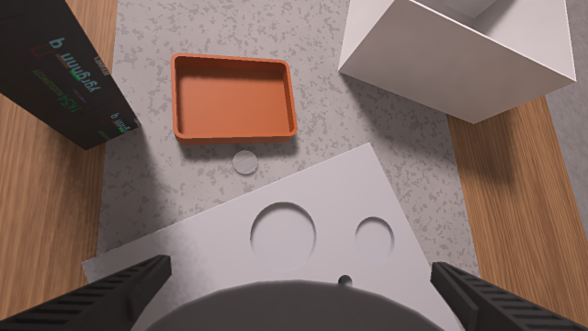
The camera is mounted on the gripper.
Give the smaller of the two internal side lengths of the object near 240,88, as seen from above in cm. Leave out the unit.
5.8
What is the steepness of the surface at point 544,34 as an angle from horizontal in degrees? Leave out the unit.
90
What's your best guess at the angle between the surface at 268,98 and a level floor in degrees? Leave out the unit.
0
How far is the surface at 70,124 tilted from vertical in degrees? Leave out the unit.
0
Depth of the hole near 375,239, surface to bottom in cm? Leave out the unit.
0.4
